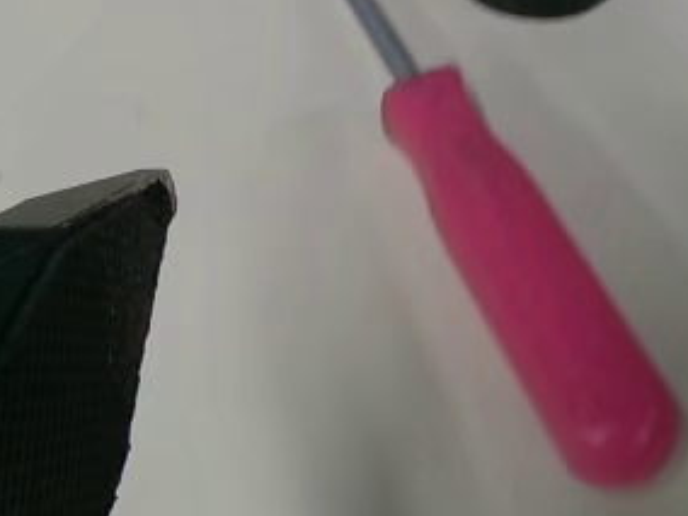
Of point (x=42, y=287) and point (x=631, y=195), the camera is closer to point (x=42, y=287).
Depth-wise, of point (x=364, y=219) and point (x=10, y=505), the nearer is point (x=10, y=505).
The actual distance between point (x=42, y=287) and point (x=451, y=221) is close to 11.3 centimeters.
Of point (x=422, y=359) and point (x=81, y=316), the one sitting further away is point (x=422, y=359).
